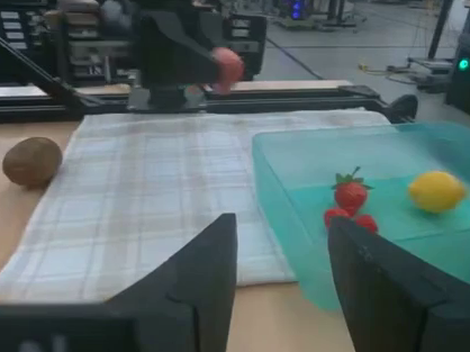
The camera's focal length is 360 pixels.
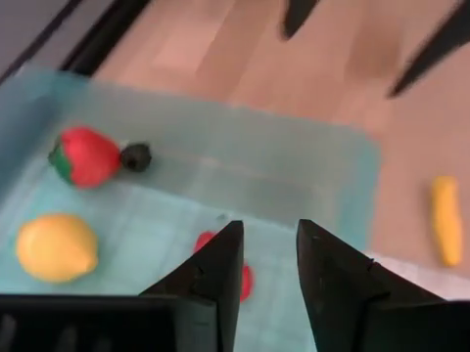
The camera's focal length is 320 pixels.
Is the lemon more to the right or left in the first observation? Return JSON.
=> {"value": "right"}
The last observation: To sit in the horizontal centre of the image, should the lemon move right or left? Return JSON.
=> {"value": "right"}
